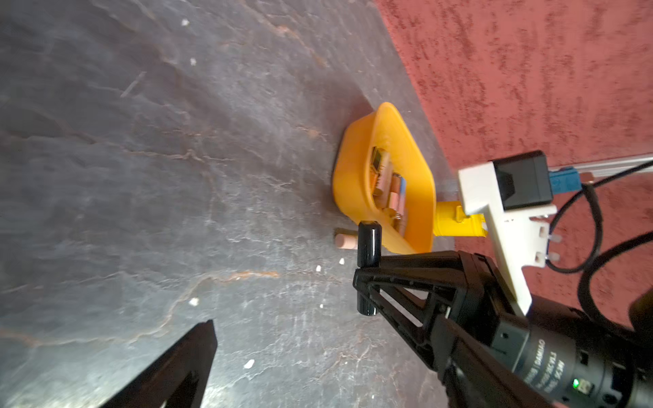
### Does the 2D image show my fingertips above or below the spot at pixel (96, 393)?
above

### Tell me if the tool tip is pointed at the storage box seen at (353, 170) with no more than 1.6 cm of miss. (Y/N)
N

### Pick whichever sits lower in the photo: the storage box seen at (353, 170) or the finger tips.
the finger tips

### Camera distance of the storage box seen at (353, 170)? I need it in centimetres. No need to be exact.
28

